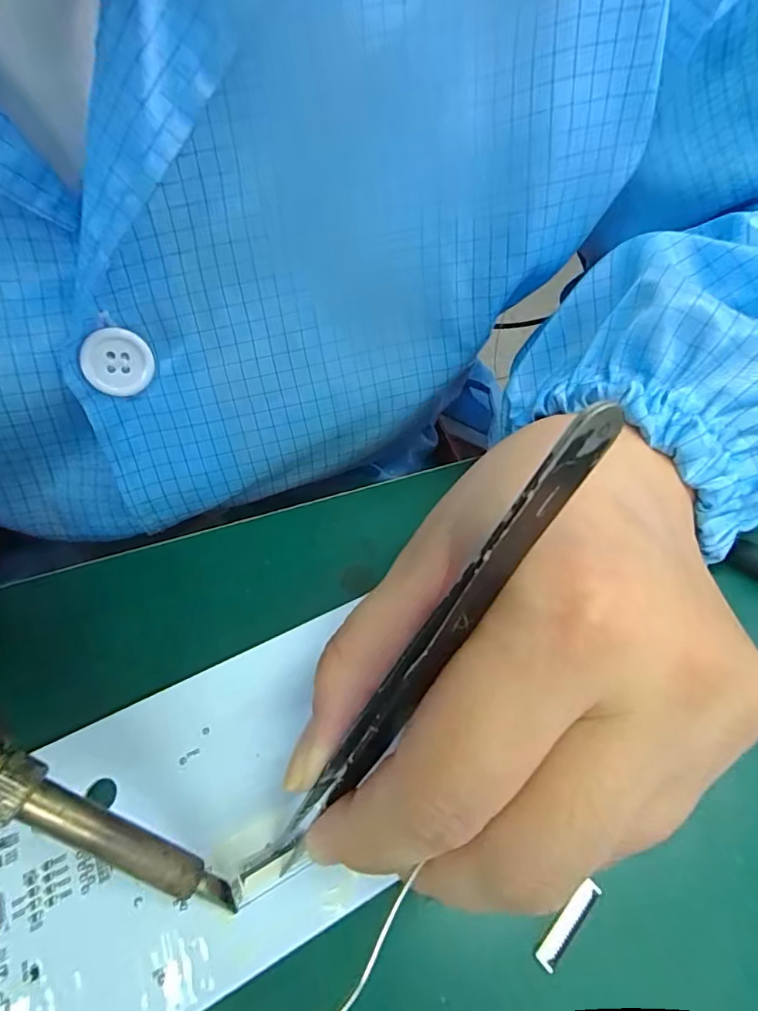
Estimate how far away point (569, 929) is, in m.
0.120
